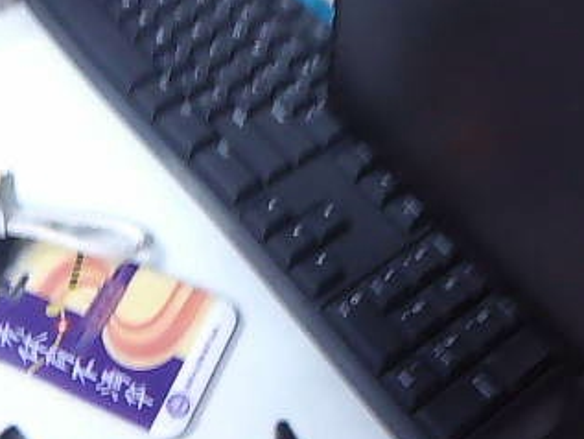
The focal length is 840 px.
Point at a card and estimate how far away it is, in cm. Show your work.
Position in the image: (124, 336)
Edges: (25, 287), (209, 377)
Size in pixels = √((209 − 25)² + (377 − 287)²) = 205 px
Actual size ≈ 10.0 cm
Distance = focal length × actual size ÷ size in pixels = 840 × 10.0 ÷ 205 = 41.0 cm
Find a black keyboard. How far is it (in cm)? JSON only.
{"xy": [201, 37], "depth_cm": 47.8}
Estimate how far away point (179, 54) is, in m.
0.471
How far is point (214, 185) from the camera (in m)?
0.415
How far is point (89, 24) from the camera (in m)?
0.492
